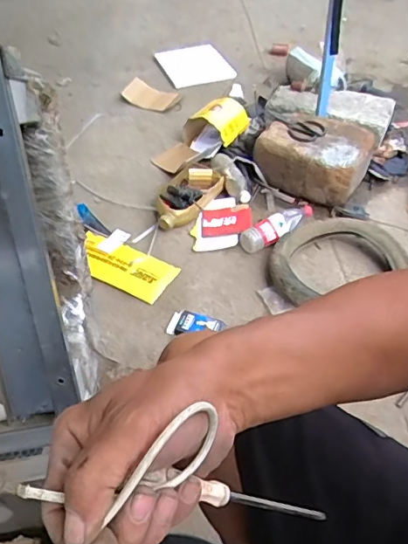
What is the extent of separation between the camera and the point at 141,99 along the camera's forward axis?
1.812 metres

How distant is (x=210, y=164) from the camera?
5.157 ft

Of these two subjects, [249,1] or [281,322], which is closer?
[281,322]

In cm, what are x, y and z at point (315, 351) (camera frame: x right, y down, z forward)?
(7.8, 5.6, 34.7)

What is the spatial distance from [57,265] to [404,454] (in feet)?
1.391

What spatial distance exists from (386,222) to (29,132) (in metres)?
1.122

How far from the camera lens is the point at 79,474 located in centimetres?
23.6

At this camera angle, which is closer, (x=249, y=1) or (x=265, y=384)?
(x=265, y=384)

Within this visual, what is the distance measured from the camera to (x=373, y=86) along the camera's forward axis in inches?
68.76

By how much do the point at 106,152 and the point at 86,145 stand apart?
70 mm

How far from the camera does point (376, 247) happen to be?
51.94 inches

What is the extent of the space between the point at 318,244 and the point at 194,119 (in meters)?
0.584

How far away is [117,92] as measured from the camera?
1.843m

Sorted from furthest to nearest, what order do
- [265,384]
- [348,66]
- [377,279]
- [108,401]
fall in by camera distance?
[348,66], [377,279], [265,384], [108,401]

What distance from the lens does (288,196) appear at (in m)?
1.498

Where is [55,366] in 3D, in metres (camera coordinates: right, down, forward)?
(-0.120, 0.076, 0.396)

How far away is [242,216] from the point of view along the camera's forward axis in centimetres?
143.0

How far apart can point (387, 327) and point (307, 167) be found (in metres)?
1.084

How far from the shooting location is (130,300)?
1270 mm

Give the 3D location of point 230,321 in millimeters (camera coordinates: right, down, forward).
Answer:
(64, 123, 1221)

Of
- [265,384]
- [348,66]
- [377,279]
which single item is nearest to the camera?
[265,384]

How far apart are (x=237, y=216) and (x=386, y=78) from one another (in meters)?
0.815
